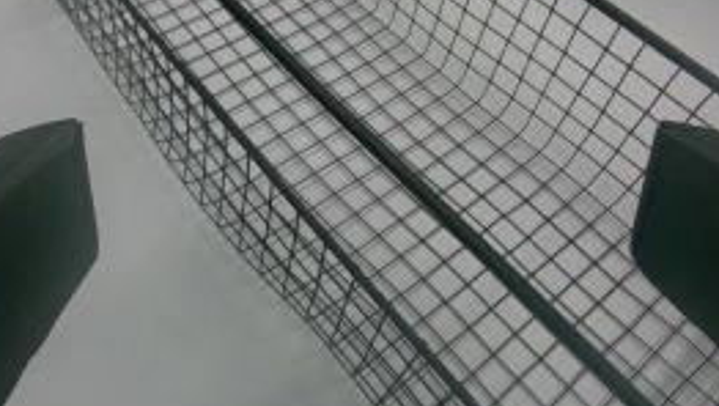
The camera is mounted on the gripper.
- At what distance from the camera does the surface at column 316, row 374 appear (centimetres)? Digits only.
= 22.3
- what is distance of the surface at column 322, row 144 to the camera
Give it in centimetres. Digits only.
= 27.3
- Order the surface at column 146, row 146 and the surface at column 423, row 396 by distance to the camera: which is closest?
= surface at column 423, row 396
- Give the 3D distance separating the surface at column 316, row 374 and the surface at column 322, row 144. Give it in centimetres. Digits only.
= 10.3
